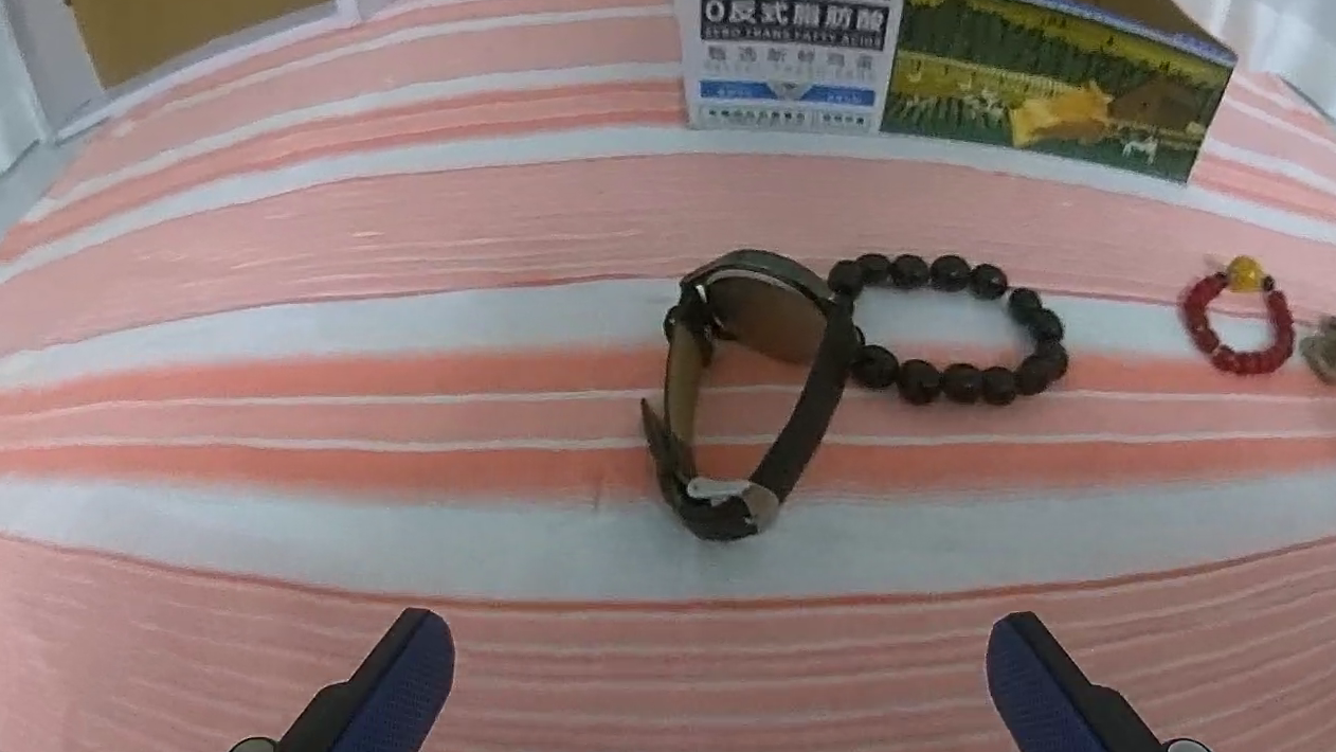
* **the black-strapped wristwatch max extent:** 7 centimeters
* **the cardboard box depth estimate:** 21 centimeters
